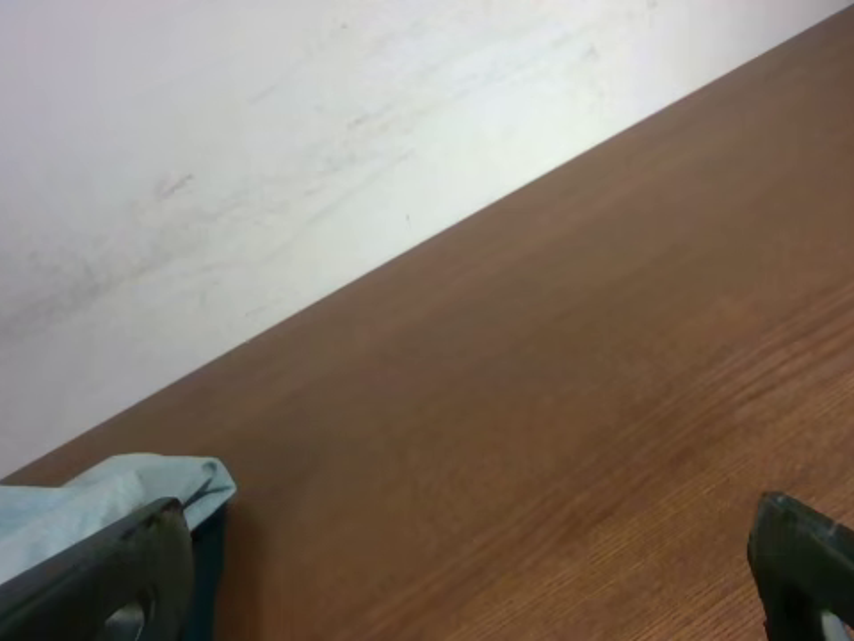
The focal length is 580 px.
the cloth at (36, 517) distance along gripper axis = 13 centimetres
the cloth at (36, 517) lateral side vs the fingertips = left
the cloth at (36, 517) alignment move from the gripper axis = left: 21 centimetres, down: 13 centimetres
